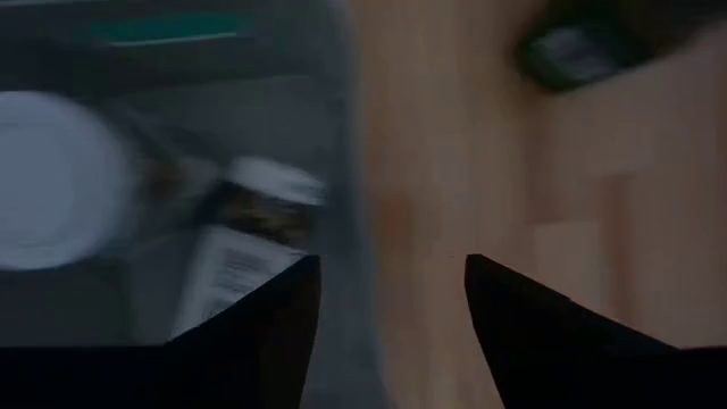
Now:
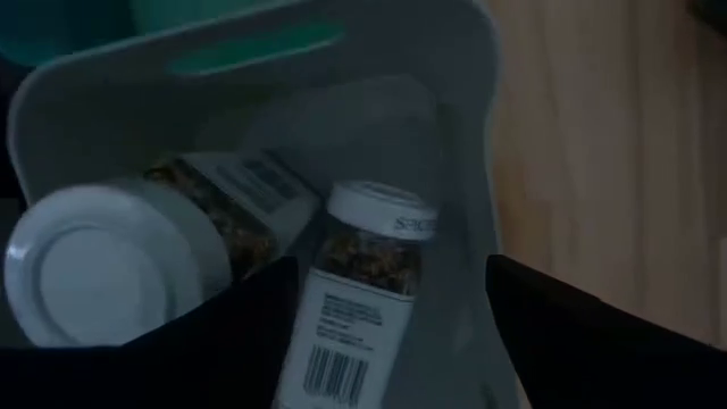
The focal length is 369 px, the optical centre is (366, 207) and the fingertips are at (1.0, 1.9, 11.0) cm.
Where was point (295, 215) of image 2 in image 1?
[201, 171]
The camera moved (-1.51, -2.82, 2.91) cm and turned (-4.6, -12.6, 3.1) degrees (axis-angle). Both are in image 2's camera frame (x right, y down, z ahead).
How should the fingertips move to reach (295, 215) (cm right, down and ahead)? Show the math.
Same point in image 1: (201, 171)
Lens distortion: small
With the camera's turn undone = (201, 171) rotated by (4.6, 12.6, -3.1) degrees = (288, 151)
Disparity in y = 151 − 215 = -64 px
Pixels from centre = 151 − 207 = -56 px
Depth = (focal length × move down − pixels from centre × move ahead) ÷ disparity = (369 × (-2.82) − (-56) × 2.91) ÷ (-64) = (-1040.58 − (-162.96)) ÷ (-64) = -877.62 ÷ (-64) = 13.7 cm
Right of the camera = (x − centre x) × depth ÷ focal length = (295 − 366) × 13.7 ÷ 369 = -2.6 cm
Down from the camera = (y − centre y) × depth ÷ focal length = (215 − 207) × 13.7 ÷ 369 = 0.3 cm
Offset = (right, down, depth) − fingertips = (-2.6, 0.3, 13.7) − (1.0, 1.9, 11.0) = (-3.6, -1.6, 2.7) cm
Would the fingertips close on that exact spot? no
